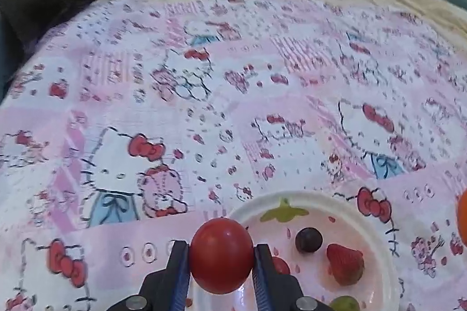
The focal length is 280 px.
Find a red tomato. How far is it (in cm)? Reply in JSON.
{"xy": [221, 261], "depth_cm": 10.8}
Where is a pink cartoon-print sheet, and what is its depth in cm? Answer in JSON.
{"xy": [128, 109], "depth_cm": 34.0}
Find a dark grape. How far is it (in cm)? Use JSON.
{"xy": [308, 239], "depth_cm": 25.4}
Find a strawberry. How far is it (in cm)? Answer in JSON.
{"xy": [344, 263], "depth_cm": 23.4}
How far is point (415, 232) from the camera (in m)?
0.26
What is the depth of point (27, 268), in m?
0.21
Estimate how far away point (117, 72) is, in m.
0.38
